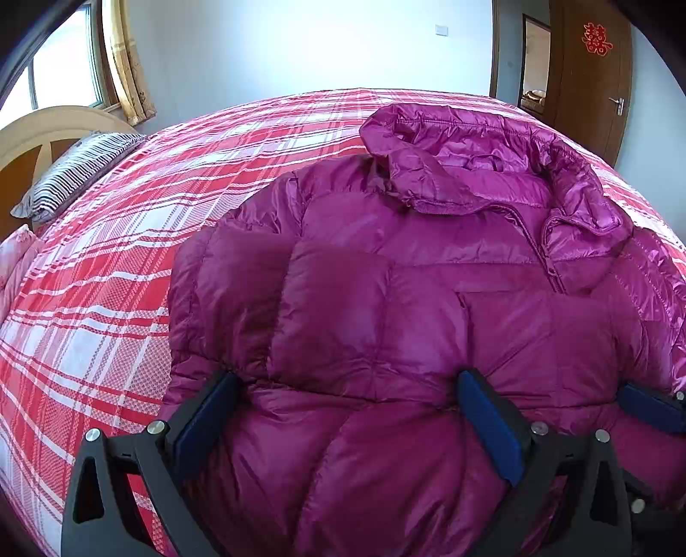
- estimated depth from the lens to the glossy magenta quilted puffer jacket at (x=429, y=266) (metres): 0.120
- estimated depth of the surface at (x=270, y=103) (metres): 0.672
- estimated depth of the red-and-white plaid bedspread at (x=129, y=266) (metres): 0.177
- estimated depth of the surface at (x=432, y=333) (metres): 0.099
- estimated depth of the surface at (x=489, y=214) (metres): 0.142
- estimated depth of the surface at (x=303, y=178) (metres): 0.162
